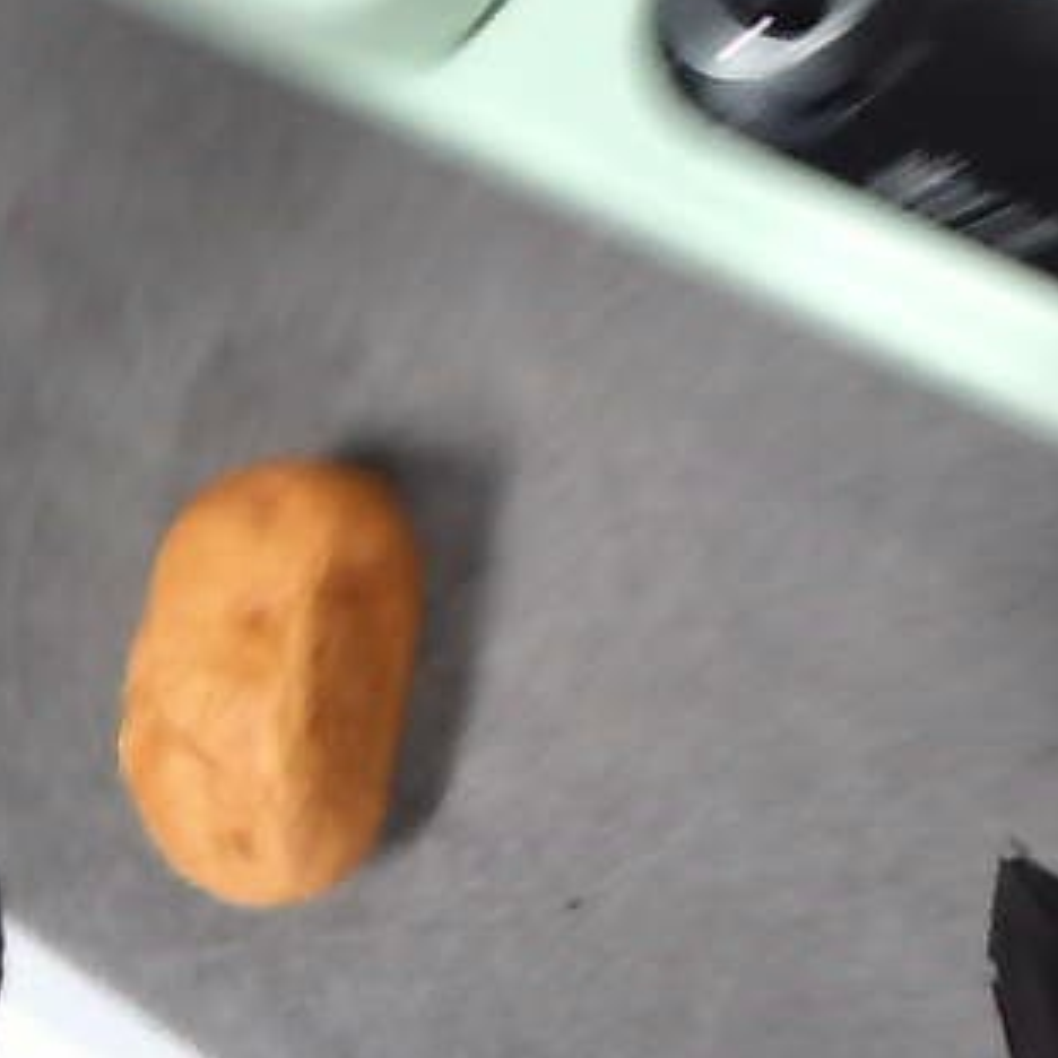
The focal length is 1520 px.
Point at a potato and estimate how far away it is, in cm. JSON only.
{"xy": [276, 639], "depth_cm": 29.3}
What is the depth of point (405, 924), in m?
0.33
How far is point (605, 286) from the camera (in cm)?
33.1
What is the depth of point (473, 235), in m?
0.34
